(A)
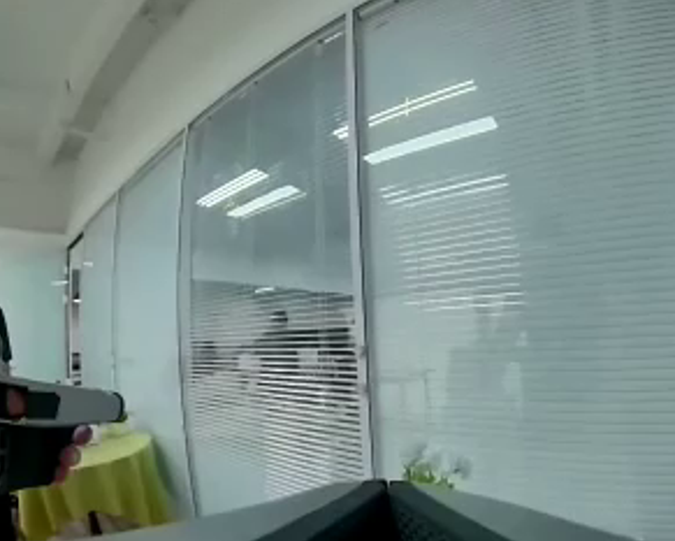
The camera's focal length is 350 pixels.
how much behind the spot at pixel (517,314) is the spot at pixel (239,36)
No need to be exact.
approx. 96 centimeters
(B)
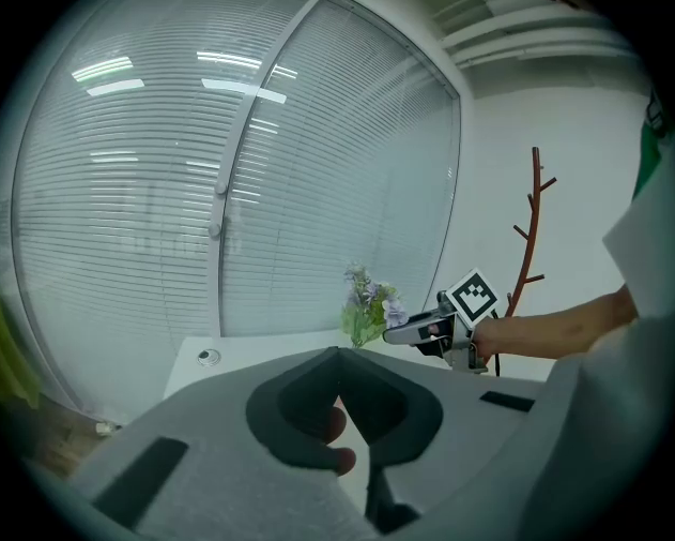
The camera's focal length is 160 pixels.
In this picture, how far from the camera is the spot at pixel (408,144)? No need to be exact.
approx. 58 centimeters
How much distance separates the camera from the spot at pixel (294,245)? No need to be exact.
approx. 49 centimeters
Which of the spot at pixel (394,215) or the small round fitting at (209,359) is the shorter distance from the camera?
the small round fitting at (209,359)
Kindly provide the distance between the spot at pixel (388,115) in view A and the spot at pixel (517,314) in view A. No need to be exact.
approx. 70 centimeters
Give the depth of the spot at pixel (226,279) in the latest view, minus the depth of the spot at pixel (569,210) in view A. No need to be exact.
-25 centimeters
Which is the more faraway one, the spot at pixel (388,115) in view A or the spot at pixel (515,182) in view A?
the spot at pixel (388,115) in view A
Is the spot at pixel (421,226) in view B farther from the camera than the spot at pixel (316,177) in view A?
no
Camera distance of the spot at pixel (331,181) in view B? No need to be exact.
approx. 48 centimeters
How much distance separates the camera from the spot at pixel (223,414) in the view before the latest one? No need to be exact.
approx. 138 centimeters
